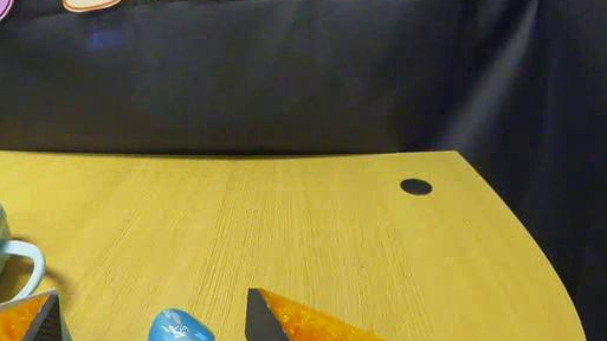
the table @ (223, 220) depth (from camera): 53cm.
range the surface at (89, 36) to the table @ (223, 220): 46cm.
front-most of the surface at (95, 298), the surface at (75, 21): The surface at (95, 298).
